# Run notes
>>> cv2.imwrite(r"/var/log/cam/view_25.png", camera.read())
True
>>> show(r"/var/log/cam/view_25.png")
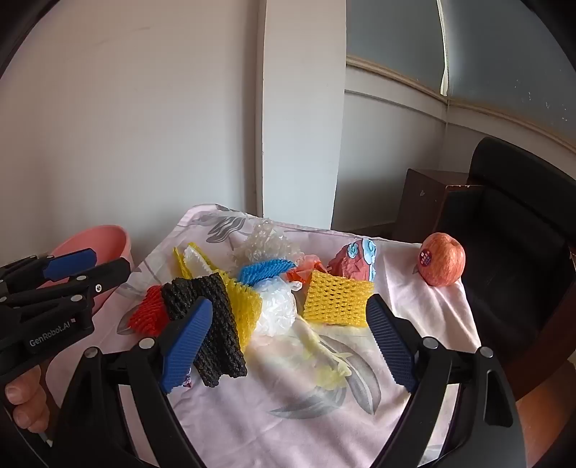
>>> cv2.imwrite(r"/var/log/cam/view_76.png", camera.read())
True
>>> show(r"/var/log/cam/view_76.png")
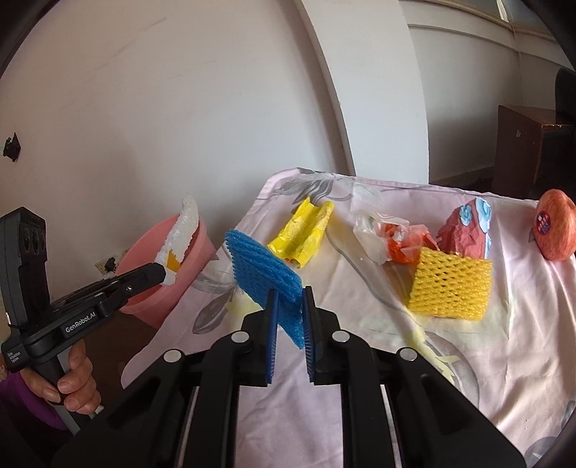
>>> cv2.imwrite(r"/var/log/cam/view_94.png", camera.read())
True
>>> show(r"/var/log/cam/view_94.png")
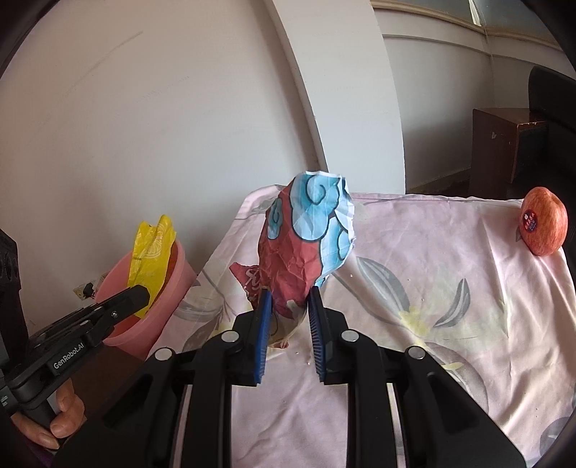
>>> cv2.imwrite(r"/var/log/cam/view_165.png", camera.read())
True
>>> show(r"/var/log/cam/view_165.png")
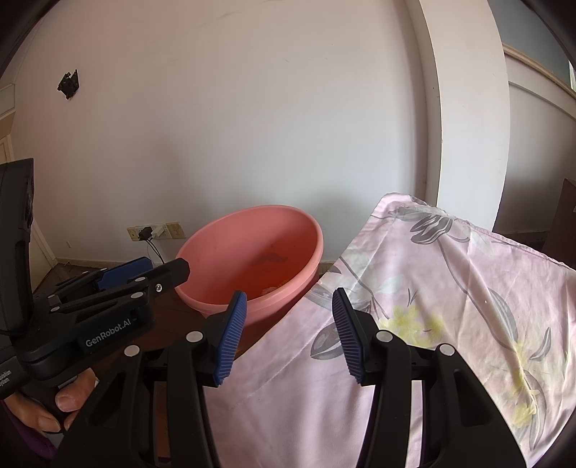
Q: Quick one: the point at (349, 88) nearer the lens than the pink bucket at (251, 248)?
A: Nope.
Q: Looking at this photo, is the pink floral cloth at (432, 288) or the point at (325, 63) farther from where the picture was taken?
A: The point at (325, 63).
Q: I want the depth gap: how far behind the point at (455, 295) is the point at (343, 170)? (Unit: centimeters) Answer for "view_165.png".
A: About 46.2 cm.
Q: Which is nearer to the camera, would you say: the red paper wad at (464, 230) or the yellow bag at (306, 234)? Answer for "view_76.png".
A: The red paper wad.
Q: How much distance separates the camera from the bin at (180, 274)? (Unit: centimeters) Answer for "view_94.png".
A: About 27.3 cm.
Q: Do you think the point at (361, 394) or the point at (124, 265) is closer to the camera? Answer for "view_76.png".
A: The point at (361, 394).
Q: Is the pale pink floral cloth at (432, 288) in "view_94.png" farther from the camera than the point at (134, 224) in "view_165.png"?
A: Nope.
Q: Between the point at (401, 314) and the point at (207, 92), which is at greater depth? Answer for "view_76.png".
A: The point at (207, 92).
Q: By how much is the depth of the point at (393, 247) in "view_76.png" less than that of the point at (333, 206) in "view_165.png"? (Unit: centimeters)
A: 54.7 cm.
